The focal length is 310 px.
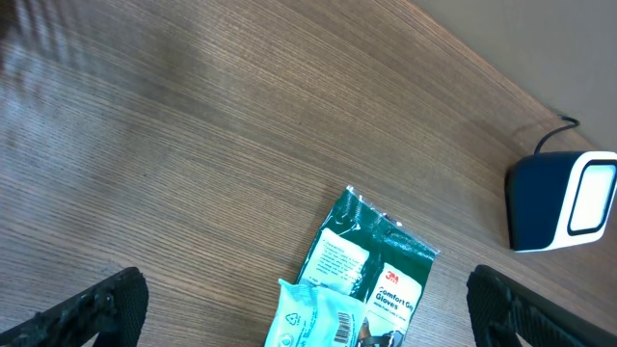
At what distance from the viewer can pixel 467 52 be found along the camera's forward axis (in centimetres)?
40.0

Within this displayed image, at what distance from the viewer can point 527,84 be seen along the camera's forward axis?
43.0 centimetres

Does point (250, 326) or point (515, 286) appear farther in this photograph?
point (250, 326)

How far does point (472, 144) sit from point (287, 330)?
30.6 cm

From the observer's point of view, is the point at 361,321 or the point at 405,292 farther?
the point at 405,292

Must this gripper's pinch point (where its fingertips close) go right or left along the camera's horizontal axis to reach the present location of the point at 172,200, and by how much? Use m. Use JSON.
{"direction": "left", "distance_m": 0.108}

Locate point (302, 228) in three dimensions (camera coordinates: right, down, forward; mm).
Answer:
(-5, 50, 288)

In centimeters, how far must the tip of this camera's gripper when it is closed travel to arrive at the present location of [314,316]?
17.4

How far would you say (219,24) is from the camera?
0.282 metres

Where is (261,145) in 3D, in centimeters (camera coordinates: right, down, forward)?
(-4.2, -2.7, 28.3)

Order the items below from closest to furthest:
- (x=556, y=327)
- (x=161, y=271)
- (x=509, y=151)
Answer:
1. (x=556, y=327)
2. (x=161, y=271)
3. (x=509, y=151)

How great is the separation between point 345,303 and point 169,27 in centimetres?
28.2

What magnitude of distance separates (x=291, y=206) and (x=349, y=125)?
103mm

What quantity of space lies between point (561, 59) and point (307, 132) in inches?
13.18

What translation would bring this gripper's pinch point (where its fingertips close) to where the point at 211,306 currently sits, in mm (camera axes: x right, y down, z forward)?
(-77, 73, 157)

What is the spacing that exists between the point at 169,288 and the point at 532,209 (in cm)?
38.7

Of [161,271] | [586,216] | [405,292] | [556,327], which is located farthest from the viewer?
[586,216]

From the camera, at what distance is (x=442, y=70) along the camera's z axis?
379 mm

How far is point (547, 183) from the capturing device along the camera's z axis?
34.0 cm

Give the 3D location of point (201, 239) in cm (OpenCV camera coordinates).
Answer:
(-8.7, 5.3, 25.4)

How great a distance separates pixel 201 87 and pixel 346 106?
14.1 cm

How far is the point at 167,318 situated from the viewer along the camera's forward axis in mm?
239

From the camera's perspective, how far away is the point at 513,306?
7.5 centimetres

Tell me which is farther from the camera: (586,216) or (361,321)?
(586,216)

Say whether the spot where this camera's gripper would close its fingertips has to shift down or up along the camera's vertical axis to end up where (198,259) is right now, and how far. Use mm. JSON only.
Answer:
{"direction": "down", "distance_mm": 35}

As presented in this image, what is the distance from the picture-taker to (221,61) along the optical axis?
278 millimetres

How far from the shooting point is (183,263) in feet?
0.813
